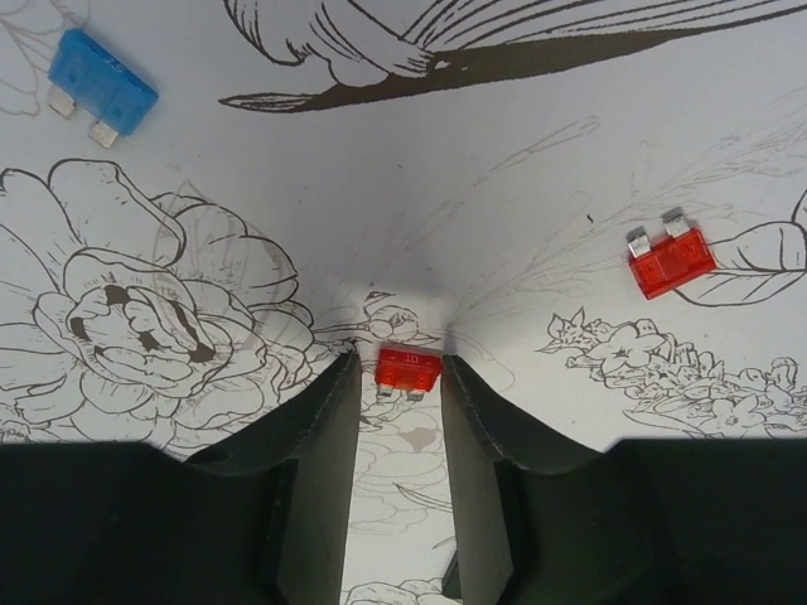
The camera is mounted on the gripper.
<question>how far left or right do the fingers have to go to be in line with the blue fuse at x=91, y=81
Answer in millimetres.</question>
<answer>Left by 60mm</answer>
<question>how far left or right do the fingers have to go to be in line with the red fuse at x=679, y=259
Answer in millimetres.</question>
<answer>Right by 78mm</answer>
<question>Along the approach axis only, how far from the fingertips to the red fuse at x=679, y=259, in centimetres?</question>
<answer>~0.8cm</answer>
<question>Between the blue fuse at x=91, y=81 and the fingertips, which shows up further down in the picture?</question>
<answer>The fingertips</answer>
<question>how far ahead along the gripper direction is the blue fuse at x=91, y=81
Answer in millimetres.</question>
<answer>~21mm</answer>
